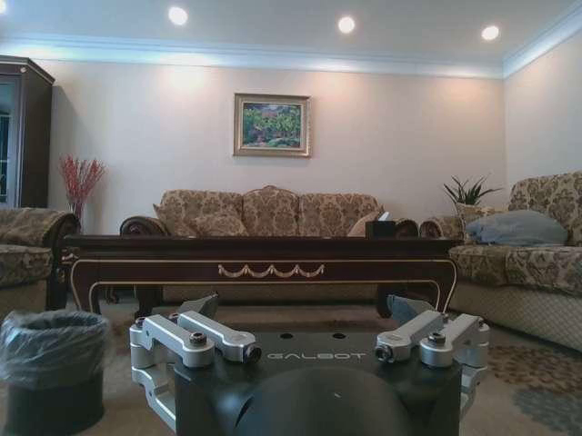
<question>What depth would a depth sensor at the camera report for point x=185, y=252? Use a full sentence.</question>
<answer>From where the picture was taken, point x=185, y=252 is about 1.44 m away.</answer>
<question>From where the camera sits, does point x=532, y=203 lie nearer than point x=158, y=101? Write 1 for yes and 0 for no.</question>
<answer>1</answer>
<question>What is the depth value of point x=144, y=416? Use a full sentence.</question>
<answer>The distance from the camera to point x=144, y=416 comes out to 0.94 m.</answer>
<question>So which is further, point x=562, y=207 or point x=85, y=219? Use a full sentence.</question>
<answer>Of the two, point x=562, y=207 and point x=85, y=219, the farther is point x=85, y=219.</answer>
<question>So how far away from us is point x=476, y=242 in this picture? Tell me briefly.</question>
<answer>Point x=476, y=242 appears at a camera distance of 2.13 m.</answer>
